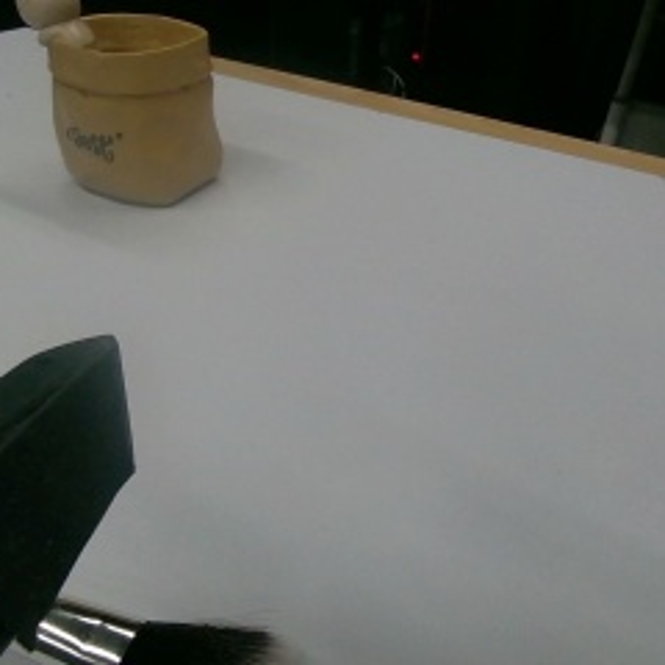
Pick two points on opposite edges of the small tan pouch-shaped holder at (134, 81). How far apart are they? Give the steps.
Actual size ≈ 7.8 cm
Edges: (53, 115), (211, 103)
Apparent size = √((211 - 53)² + (115 - 103)²) = 158 px
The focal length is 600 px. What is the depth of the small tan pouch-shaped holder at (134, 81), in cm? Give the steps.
Depth = focal length × actual size / apparent size = 600 × 7.8 / 158 = 29.6 cm
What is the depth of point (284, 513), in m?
0.17
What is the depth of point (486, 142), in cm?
40.6
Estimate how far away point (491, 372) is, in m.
0.23
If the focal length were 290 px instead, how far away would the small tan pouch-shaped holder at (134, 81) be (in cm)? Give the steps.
Depth = focal length × actual size / apparent size = 290 × 7.8 / 158 = 14.3 cm
